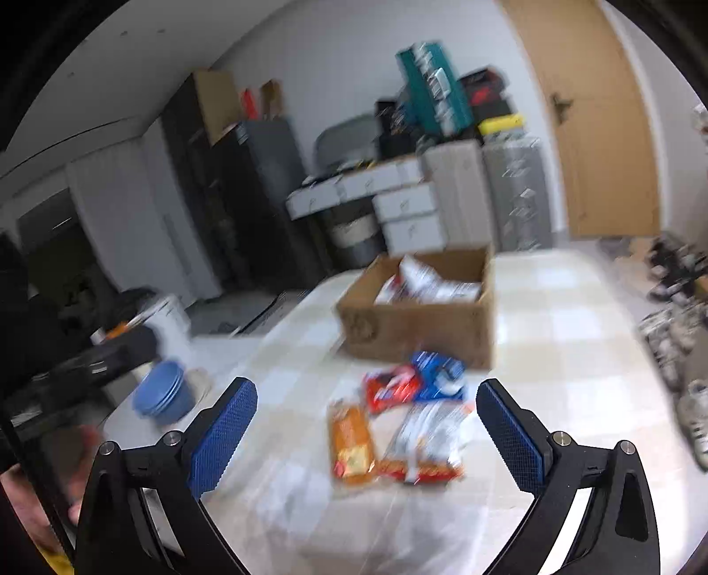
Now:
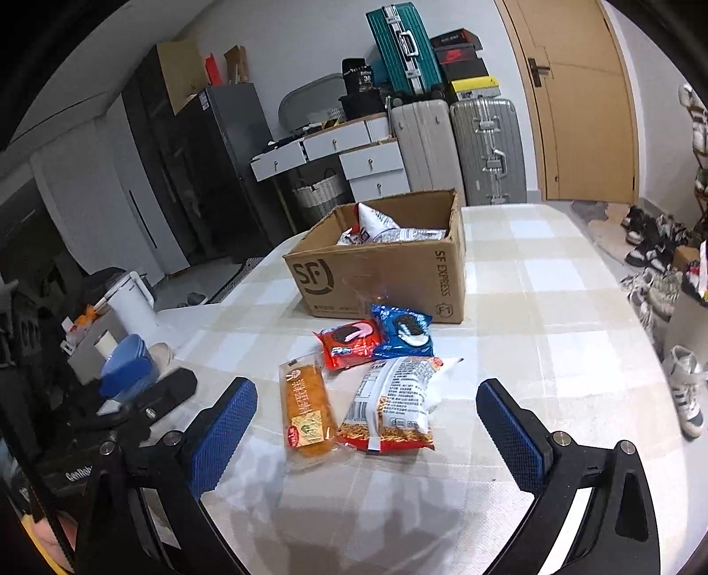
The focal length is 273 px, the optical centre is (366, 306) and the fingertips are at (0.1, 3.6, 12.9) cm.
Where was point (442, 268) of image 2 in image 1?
[476, 324]
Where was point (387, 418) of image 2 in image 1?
[424, 455]
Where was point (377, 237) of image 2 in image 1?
[417, 292]
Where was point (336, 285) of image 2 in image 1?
[379, 336]
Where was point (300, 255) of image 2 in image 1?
[349, 306]
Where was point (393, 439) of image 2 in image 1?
[427, 473]
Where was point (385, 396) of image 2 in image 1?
[423, 436]
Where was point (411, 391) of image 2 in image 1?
[446, 432]
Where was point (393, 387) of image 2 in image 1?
[431, 428]
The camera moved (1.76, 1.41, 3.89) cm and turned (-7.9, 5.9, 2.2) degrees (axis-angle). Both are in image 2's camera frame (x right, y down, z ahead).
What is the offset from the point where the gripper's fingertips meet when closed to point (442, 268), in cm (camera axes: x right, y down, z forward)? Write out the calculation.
Same point in image 1: (476, 324)
Lens distortion: too large to triangulate
Depth by eye ≈ 26.6 cm
Right of the camera ≈ 7.6 cm
Down from the camera ≈ -3.8 cm
Offset = (right, down, depth) - fingertips = (7.6, -3.8, 26.6) - (0.1, 3.6, 12.9) = (7.5, -7.4, 13.7) cm
Between the fingers? no
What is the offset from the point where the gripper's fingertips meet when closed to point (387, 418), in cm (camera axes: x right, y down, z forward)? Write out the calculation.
Same point in image 1: (424, 455)
Lens distortion: too large to triangulate
Depth by eye ≈ 19.9 cm
Right of the camera ≈ 1.6 cm
Down from the camera ≈ 8.8 cm
Offset = (right, down, depth) - fingertips = (1.6, 8.8, 19.9) - (0.1, 3.6, 12.9) = (1.5, 5.2, 7.0) cm
Between the fingers? no
